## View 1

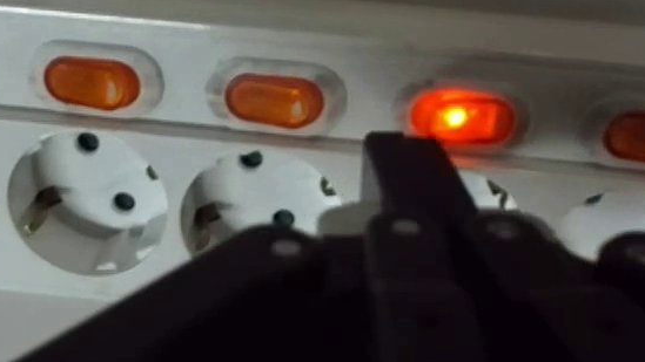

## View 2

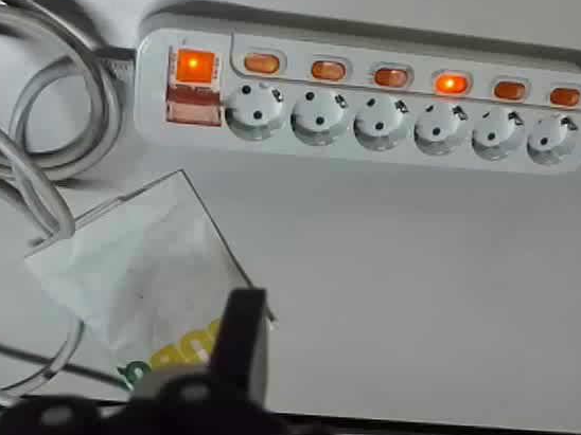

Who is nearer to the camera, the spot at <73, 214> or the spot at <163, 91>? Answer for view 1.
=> The spot at <163, 91>
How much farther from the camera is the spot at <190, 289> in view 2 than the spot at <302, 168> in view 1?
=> 0.372 m
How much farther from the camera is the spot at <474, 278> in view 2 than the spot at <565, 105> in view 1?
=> 0.441 m
